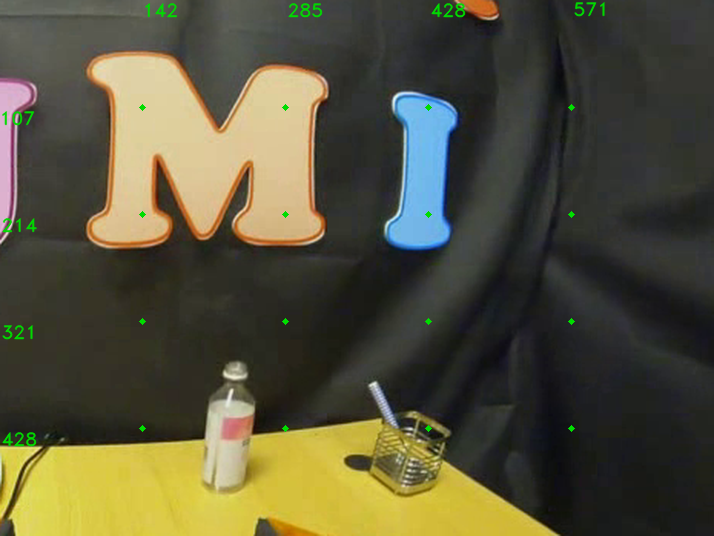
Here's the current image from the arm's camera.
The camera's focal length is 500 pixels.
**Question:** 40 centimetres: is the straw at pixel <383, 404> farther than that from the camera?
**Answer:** yes

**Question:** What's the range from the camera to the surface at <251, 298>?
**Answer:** roughly 70.6 centimetres

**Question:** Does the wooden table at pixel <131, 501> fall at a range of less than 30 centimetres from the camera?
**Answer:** no

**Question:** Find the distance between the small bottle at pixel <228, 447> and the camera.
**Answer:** roughly 54.1 centimetres

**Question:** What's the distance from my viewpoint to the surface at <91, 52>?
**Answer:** roughly 56.0 centimetres

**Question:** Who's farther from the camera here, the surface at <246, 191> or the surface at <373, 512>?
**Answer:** the surface at <246, 191>

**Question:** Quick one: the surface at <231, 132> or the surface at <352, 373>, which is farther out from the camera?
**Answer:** the surface at <352, 373>

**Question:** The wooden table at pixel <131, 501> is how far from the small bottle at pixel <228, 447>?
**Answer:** roughly 13.9 centimetres

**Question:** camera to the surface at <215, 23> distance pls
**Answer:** roughly 64.7 centimetres

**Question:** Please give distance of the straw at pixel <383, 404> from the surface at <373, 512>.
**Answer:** roughly 16.3 centimetres

